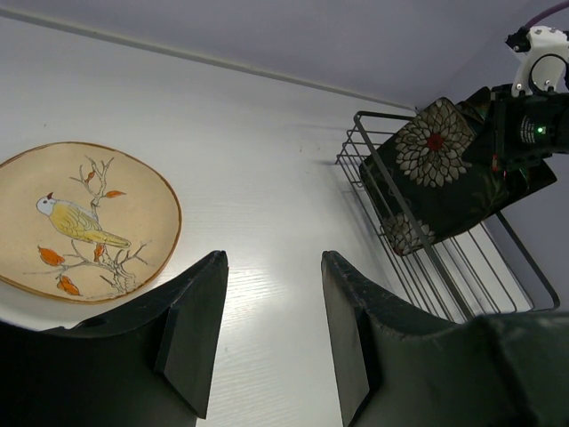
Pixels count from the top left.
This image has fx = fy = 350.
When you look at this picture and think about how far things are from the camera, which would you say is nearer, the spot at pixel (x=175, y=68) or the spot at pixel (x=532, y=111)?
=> The spot at pixel (x=532, y=111)
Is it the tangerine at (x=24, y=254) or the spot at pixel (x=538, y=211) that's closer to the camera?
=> Not in view
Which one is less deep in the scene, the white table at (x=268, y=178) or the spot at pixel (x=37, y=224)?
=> The spot at pixel (x=37, y=224)
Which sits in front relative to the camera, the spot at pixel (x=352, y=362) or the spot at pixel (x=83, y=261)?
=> The spot at pixel (x=352, y=362)
